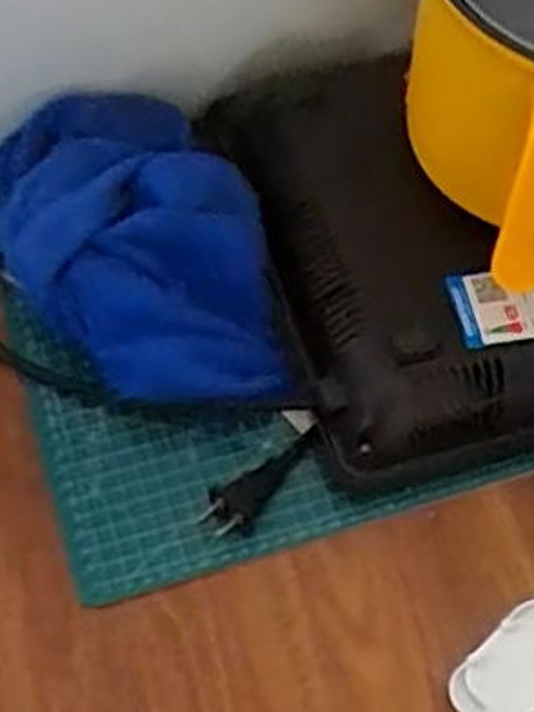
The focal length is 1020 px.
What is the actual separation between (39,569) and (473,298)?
0.263 meters

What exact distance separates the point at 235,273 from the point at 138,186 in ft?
0.224

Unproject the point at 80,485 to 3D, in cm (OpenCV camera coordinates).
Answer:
(-9.9, 7.0, 54.6)

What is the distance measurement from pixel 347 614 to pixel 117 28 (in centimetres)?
35.1

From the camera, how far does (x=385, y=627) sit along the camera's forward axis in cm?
49.3

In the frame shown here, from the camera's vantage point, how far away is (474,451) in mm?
533

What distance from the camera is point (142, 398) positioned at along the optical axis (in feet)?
1.832

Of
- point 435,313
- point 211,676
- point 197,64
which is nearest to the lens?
point 211,676

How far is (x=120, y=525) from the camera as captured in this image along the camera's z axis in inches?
20.94

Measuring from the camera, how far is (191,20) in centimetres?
59.9

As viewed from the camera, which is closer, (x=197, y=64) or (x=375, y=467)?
(x=375, y=467)

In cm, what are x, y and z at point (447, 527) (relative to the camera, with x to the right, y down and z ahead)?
(9.4, 8.9, 52.1)

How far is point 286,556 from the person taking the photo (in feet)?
1.695

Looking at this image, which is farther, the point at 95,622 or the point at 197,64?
the point at 197,64

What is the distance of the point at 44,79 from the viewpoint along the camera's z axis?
658 millimetres

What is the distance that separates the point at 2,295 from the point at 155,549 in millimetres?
188

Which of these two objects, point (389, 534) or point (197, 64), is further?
point (197, 64)

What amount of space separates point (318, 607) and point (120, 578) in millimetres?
102

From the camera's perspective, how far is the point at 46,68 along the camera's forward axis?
648 mm

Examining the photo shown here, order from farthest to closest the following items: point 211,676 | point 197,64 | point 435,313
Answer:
point 197,64
point 435,313
point 211,676

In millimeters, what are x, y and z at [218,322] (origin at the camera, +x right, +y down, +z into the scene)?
(-26, -17, 554)

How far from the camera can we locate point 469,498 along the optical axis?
0.532m

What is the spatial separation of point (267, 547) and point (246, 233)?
0.166 meters
